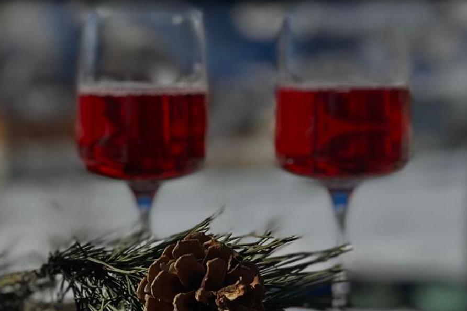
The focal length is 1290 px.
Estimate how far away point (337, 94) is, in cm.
70.3
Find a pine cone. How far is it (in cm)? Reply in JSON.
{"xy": [202, 293], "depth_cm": 54.9}
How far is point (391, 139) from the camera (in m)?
0.713
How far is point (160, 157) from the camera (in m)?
0.697
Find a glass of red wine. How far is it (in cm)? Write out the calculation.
Position in the image: (342, 110)
Edges: (340, 29), (344, 307)
Size in the image = sqrt((344 - 340)^2 + (307 - 29)^2) = 278 px
Real size: about 15.4 cm
Distance from the camera = focal length * real size / size in the image = 1290 * 15.4 / 278 = 71.5 cm
